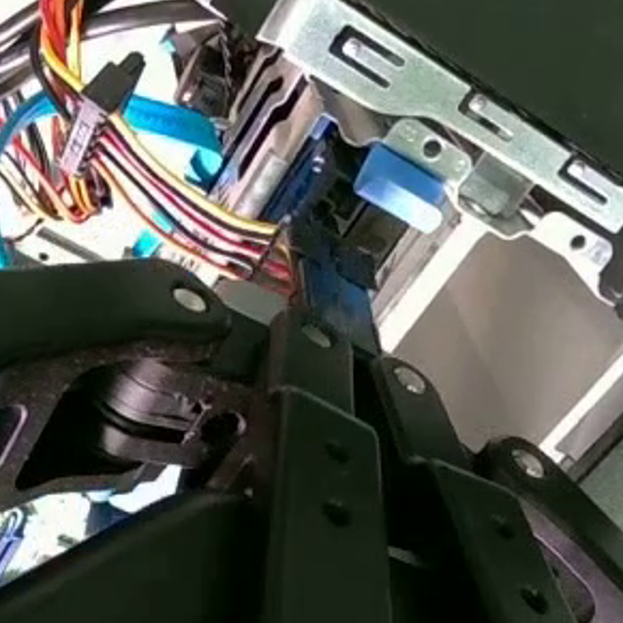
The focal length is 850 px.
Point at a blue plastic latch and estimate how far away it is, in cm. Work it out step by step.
Pixel: (394, 185)
Endpoints: (362, 165), (441, 211)
Apparent size = √((441 - 362)² + (211 - 165)²) = 91 px
Actual size ≈ 1.7 cm
Depth = focal length × actual size / apparent size = 850 × 1.7 / 91 = 15.9 cm
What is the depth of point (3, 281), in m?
0.095
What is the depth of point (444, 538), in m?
0.094
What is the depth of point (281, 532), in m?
0.077
